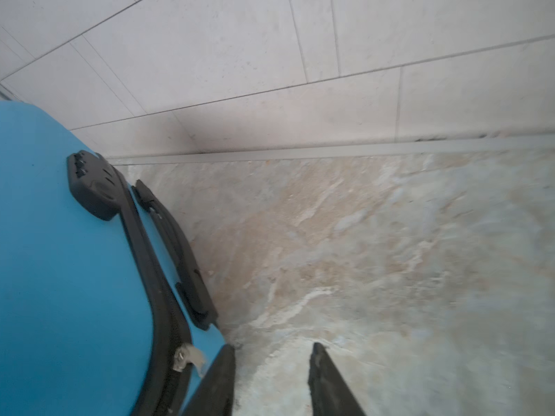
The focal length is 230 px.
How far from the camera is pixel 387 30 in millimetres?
225

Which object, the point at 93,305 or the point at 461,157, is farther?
the point at 461,157

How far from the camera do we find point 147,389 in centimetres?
10.0

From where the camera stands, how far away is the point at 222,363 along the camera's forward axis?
0.08 meters

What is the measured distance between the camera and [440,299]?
192mm

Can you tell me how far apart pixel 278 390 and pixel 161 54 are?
38.7 centimetres

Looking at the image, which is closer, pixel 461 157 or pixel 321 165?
pixel 461 157

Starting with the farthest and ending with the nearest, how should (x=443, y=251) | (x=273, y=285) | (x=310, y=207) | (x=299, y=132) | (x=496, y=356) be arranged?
(x=299, y=132)
(x=310, y=207)
(x=273, y=285)
(x=443, y=251)
(x=496, y=356)

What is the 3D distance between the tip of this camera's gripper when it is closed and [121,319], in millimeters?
73

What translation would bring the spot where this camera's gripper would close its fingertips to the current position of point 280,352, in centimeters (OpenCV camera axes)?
(0.8, 6.9, 11.8)

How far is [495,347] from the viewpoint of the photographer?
167mm

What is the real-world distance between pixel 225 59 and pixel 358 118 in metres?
0.18

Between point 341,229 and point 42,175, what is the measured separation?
0.797 feet

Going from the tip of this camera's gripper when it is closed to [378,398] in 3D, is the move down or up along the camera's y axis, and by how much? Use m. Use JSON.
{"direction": "down", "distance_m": 0.078}

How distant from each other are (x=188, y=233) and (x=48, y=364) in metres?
0.26

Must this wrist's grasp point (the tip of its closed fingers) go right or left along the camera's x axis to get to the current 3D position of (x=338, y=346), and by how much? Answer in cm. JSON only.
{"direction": "right", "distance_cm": 5.7}

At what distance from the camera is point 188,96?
354 millimetres

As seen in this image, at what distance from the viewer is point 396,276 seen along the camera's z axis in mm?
212

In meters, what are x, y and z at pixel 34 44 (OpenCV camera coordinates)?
(-0.377, -0.238, 0.361)

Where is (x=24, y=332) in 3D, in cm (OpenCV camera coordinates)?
(-9.3, 4.2, 7.8)

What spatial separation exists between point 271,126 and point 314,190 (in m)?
0.12

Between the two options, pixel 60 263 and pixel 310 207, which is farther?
pixel 310 207

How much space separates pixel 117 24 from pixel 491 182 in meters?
0.45

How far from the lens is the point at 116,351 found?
0.324ft

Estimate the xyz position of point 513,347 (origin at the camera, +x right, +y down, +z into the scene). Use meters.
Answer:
(0.163, 0.090, 0.164)

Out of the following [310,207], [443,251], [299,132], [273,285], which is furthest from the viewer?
[299,132]

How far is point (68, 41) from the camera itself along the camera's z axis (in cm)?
33.8
